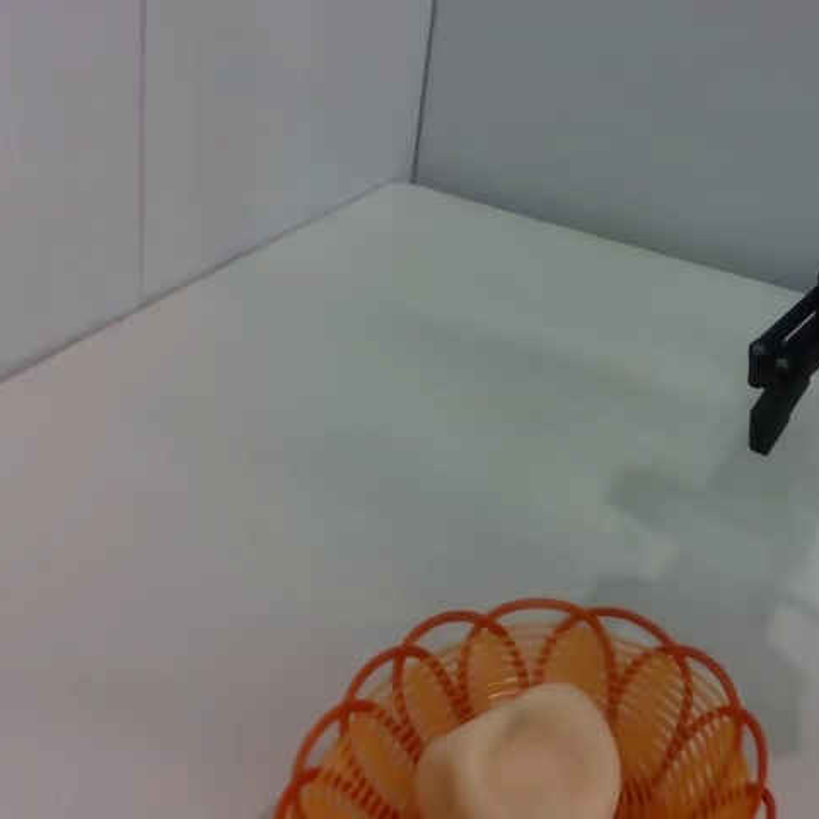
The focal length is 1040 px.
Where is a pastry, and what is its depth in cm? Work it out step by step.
Pixel: (516, 765)
Edges: (424, 751), (616, 751)
Apparent span = 616 - 424 = 192 px
Physical span: about 5.9 cm
Depth = focal length * physical span / apparent span = 1040 * 5.9 / 192 = 32.0 cm
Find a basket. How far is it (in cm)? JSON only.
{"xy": [667, 737], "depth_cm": 35.7}
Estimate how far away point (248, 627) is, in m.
0.403
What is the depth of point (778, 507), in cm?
55.8
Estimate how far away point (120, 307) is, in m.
0.593
